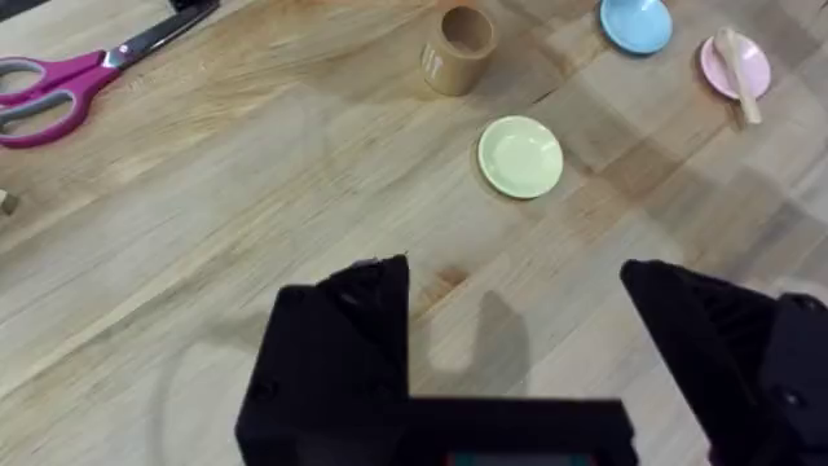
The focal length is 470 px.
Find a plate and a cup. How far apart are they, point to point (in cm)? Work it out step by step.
Plate: at (714, 60), depth ≈ 49.1 cm
Cup: at (459, 51), depth ≈ 39.3 cm
Difference in the image plane ≈ 27.8 cm
Depth difference = 49.1 − 39.3 = 9.8 cm
Total distance = √(difference in the image plane² + depth difference²) = √(27.8² + 9.8²) = 29.5 cm
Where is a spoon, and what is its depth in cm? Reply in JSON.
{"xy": [740, 73], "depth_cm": 48.5}
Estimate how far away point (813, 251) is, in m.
0.46
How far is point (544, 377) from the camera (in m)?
0.39
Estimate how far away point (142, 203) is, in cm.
37.2
